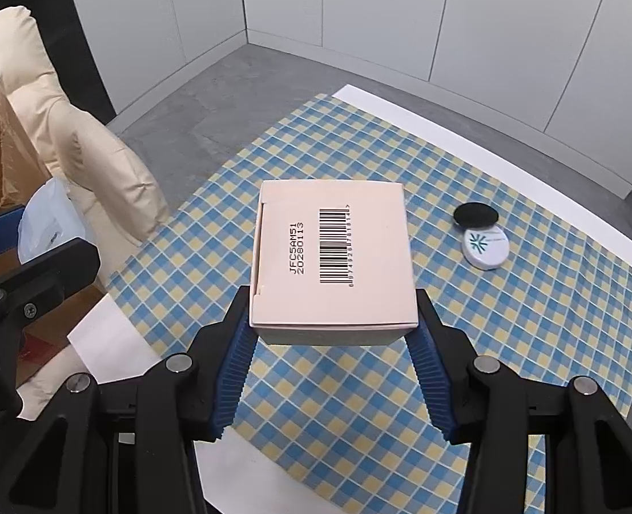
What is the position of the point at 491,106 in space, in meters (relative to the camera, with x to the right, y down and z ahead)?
(0.630, -0.520, 1.053)

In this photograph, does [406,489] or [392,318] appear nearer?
[392,318]

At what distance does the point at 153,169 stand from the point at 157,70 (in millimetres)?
444

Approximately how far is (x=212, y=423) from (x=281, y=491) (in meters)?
0.254

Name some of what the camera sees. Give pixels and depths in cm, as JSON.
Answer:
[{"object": "plastic container", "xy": [45, 224], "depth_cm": 11.6}, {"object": "barcode", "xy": [333, 257], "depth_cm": 10.7}, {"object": "white round tin", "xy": [484, 246], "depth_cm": 35.1}]

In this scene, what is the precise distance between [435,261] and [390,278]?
11.03 inches

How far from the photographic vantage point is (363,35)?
1.113 m

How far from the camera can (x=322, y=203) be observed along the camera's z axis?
11.4 centimetres

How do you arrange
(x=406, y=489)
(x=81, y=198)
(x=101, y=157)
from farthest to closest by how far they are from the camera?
(x=81, y=198) → (x=101, y=157) → (x=406, y=489)

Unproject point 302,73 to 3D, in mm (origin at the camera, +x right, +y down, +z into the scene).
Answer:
(-58, -741, 1290)

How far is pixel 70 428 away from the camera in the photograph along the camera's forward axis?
0.181 feet

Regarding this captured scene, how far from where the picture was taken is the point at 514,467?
1.93 inches

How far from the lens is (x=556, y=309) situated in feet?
1.076

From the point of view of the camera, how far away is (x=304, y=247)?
0.108 meters

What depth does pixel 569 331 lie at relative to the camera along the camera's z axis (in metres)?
0.314

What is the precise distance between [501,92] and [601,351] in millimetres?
1014

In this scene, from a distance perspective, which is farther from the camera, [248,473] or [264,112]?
[264,112]

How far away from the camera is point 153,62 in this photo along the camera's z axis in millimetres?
1088
